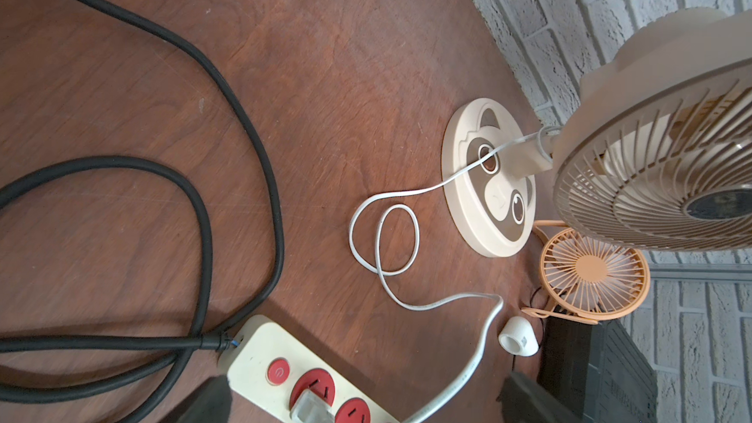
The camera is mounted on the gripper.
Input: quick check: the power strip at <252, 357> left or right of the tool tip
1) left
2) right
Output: 1)
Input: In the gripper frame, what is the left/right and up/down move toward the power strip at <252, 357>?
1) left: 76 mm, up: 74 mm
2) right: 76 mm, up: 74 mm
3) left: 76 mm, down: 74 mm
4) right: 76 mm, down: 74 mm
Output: 3)
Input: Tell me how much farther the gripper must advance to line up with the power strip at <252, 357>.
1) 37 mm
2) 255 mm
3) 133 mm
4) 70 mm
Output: 4)
